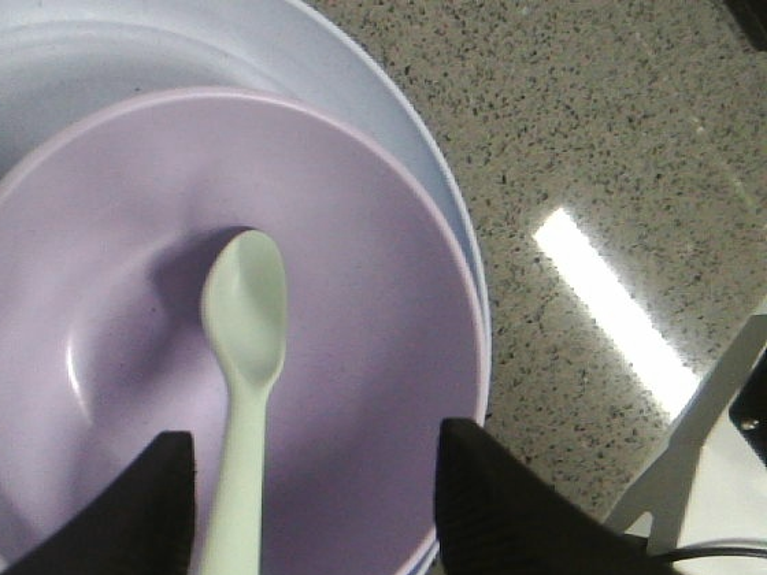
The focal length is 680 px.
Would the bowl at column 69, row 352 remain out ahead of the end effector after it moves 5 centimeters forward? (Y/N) Y.
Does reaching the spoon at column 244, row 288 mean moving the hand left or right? Left.
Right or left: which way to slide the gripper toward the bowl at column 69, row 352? Left.
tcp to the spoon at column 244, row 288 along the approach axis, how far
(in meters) 0.093 meters.
